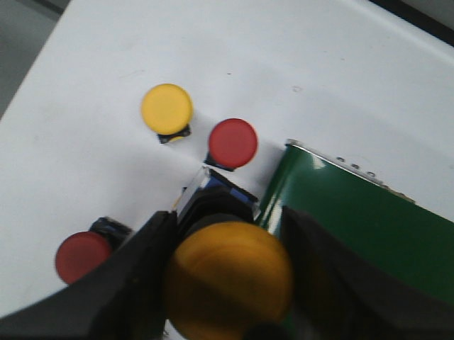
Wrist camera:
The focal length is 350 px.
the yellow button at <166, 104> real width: 37 mm
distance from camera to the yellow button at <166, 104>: 257 mm
